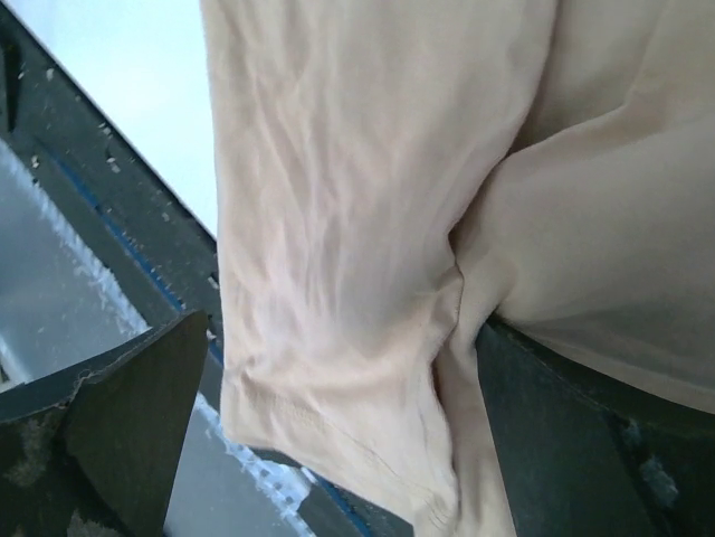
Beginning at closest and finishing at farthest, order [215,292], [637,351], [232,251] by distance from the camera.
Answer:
[637,351], [232,251], [215,292]

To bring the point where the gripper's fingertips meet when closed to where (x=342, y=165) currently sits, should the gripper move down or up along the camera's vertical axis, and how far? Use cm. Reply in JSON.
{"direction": "up", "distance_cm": 5.2}

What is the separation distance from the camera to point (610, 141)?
113mm

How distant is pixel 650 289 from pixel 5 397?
13.6cm

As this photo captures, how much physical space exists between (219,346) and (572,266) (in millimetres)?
206

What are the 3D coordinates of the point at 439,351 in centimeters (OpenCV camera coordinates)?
(2.6, 2.7, 15.5)

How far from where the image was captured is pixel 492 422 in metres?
0.13

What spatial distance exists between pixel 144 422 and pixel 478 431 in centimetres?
10.3

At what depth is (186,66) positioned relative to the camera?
20.4cm

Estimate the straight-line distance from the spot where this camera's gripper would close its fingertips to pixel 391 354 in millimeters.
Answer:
29

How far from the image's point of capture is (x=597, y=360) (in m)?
0.13

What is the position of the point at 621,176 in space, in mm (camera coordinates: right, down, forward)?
(61, -21, 112)

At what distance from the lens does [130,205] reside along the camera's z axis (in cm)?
27.7

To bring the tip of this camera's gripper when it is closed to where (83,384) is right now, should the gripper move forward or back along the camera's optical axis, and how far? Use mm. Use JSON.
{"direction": "back", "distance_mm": 63}

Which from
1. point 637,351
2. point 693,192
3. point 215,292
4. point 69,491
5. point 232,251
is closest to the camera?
point 69,491

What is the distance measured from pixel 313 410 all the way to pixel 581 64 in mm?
164

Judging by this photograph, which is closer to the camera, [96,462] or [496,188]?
[96,462]

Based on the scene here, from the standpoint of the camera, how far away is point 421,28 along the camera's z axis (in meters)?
0.13

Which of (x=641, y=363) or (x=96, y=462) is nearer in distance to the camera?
(x=96, y=462)

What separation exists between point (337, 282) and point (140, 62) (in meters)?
0.15

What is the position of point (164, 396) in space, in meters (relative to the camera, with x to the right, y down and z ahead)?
(-0.047, 0.031, 0.115)

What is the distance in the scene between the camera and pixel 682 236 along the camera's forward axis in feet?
0.36

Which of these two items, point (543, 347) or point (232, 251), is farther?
point (232, 251)

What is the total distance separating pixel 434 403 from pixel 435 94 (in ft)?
0.31

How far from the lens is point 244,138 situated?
18.9cm

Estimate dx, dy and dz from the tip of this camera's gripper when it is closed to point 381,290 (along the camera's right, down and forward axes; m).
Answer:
(0.014, -0.010, 0.013)

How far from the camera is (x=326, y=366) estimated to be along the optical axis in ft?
0.64
